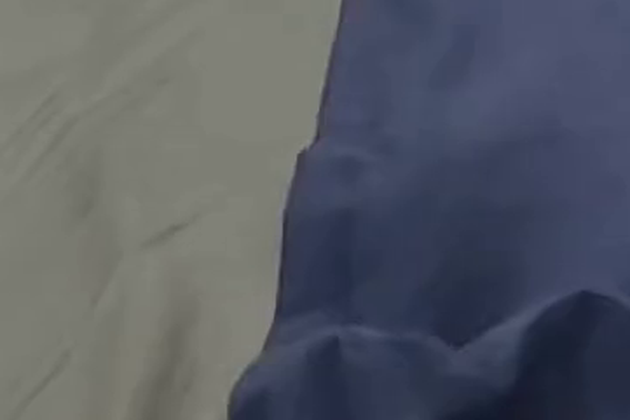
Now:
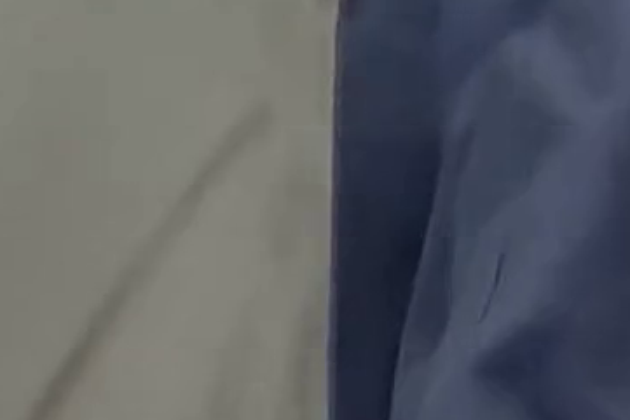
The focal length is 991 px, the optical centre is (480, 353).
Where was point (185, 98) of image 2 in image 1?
[187, 186]
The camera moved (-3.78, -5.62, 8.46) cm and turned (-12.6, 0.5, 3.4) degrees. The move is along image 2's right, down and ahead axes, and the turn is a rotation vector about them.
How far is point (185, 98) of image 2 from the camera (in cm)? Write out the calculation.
Match in image 1: (187, 186)
Lens distortion: too large to triangulate
Depth ≈ 18.7 cm
